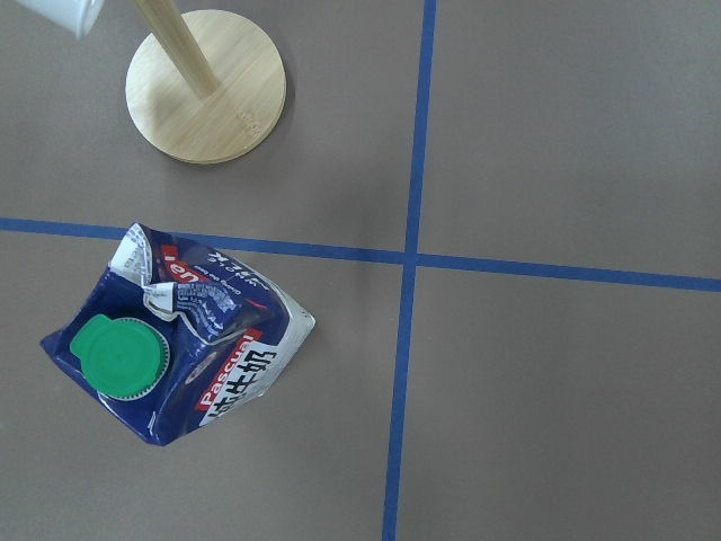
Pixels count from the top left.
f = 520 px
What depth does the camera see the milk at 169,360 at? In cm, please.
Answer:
Along the camera's viewing axis, the milk at 169,360 is 21.9 cm out.
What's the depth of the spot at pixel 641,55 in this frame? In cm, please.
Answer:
From the lens, the spot at pixel 641,55 is about 42.6 cm away.
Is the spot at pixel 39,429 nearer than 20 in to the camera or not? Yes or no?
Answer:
yes
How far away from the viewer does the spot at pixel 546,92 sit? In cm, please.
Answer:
The camera is separated from the spot at pixel 546,92 by 42.3 cm.
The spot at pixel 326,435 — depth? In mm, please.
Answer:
In this image, the depth of the spot at pixel 326,435 is roughly 394 mm.
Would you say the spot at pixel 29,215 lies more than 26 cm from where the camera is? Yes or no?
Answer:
yes
